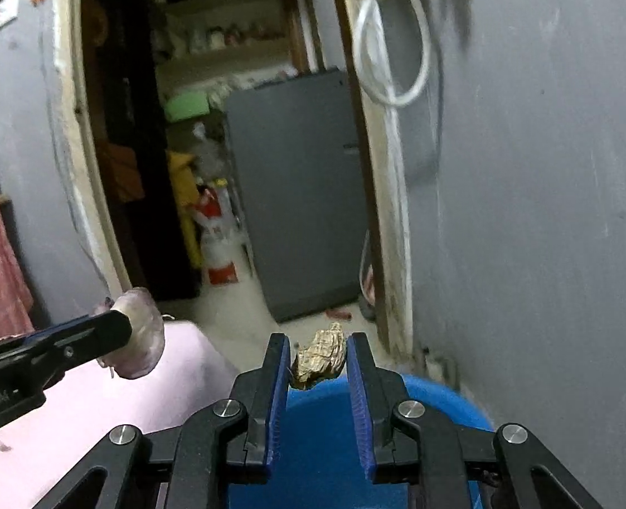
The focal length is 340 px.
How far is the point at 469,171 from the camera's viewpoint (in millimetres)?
643

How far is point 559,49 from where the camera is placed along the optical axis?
0.32 meters

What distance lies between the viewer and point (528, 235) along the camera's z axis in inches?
19.92

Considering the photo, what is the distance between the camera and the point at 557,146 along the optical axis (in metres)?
0.39

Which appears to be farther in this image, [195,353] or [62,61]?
[62,61]

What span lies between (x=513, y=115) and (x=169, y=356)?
1.978 feet

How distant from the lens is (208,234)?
1630 millimetres

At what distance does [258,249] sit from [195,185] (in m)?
0.69

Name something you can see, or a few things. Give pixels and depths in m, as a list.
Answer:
- grey fridge (293, 195): 1.114 m
- blue bucket (316, 508): 0.406 m
- crumpled brown scrap (319, 357): 0.121 m

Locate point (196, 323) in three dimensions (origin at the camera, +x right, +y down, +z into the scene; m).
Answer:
(-0.498, 0.293, 1.390)

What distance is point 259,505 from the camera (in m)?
0.31

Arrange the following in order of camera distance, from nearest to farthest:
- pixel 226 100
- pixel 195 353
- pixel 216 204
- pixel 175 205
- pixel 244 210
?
pixel 195 353, pixel 226 100, pixel 244 210, pixel 175 205, pixel 216 204

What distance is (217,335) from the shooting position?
4.186 ft

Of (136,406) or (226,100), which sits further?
(226,100)

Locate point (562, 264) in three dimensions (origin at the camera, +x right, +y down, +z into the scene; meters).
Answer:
(0.390, 0.016, 0.432)

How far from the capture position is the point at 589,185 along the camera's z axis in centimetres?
34.7

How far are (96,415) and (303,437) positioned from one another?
9.65 inches

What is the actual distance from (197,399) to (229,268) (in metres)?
1.41
